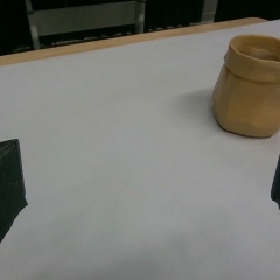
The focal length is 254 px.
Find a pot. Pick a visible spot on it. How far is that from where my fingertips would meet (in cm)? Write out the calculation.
Where the fingertips would meet: at (145, 157), depth: about 11.4 cm
Pot: at (254, 88), depth: about 22.8 cm
Forward = object depth - fingertip depth = 22.8 - 11.4 = 11.4 cm
Right of the fingertips: about 10.9 cm
Down from the fingertips: about -5.5 cm
Straight-line distance = sqrt(forward^2 + right^2 + down^2) = sqrt(11.4^2 + 10.9^2 + (-5.5)^2) = 16.7 cm
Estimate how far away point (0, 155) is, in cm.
7.4
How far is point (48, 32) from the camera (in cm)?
166.6
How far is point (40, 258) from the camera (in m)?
0.17
